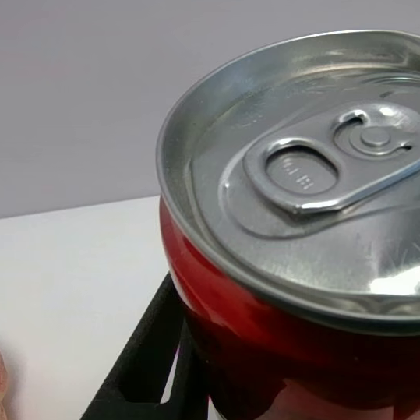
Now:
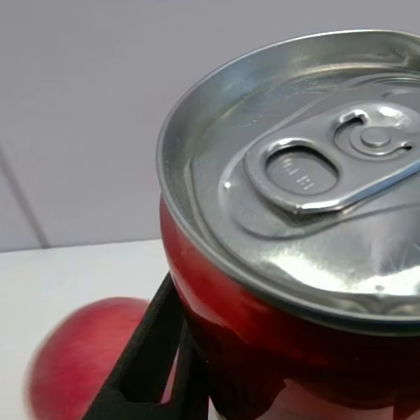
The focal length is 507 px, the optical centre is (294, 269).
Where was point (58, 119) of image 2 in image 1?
out of view
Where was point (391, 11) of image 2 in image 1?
out of view
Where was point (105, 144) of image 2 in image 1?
out of view
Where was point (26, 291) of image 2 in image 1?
out of view
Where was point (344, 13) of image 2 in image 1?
out of view
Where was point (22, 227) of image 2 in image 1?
out of view
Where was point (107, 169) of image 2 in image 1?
out of view
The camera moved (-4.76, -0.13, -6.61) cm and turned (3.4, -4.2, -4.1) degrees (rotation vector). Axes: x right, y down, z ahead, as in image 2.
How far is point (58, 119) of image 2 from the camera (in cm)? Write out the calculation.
In image 1: out of view, so can't triangulate
Depth by eye ≈ 29.7 cm
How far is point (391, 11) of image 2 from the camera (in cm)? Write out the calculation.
In image 1: out of view, so can't triangulate
Depth by eye ≈ 27.1 cm
